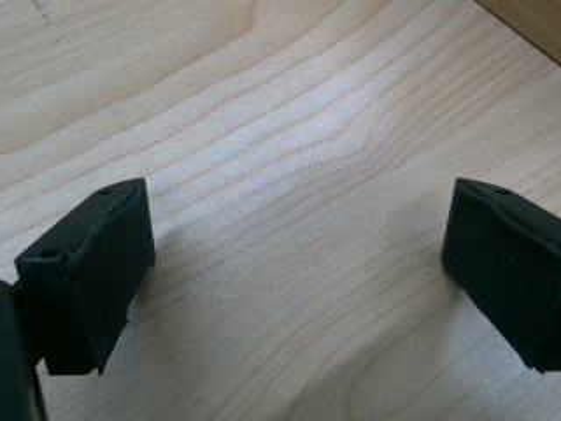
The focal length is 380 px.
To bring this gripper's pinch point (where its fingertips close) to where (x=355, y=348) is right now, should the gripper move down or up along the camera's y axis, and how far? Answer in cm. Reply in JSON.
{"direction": "down", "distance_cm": 3.8}

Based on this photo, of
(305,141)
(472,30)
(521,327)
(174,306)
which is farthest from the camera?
(472,30)

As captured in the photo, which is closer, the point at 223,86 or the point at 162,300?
the point at 162,300

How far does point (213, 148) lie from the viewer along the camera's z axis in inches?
4.47

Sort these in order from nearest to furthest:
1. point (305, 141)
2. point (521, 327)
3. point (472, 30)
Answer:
point (521, 327) < point (305, 141) < point (472, 30)

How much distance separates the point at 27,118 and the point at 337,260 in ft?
0.34

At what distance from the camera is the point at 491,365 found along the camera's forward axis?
0.09m

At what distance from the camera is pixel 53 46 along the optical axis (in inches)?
5.10

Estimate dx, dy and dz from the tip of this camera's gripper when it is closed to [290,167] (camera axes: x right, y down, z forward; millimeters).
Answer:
(0, -8, 4)

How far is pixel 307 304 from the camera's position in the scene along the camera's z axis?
9.6cm

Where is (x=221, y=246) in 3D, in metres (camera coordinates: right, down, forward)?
(-0.016, 0.010, 0.101)

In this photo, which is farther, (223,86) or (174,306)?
(223,86)

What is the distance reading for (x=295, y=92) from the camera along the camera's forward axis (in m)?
0.12

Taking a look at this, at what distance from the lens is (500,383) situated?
89mm

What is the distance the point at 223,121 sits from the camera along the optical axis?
0.387ft

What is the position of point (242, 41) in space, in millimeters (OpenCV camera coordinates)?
(-13, -59, 133)

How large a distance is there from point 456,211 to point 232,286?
5.6 centimetres

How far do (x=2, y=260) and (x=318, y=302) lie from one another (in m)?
0.08

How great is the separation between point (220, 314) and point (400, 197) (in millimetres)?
59

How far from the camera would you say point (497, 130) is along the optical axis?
12.0cm

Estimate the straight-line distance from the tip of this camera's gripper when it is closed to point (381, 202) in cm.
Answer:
2.6

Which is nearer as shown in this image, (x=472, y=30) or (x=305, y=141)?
(x=305, y=141)

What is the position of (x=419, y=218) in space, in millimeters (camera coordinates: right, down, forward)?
(39, 2, 106)

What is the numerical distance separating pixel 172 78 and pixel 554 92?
0.13 metres

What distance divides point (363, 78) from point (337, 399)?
0.10 metres

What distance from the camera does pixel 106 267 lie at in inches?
2.78

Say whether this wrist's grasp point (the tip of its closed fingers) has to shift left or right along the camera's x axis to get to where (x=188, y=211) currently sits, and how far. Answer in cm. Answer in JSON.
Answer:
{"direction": "left", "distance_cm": 2.8}
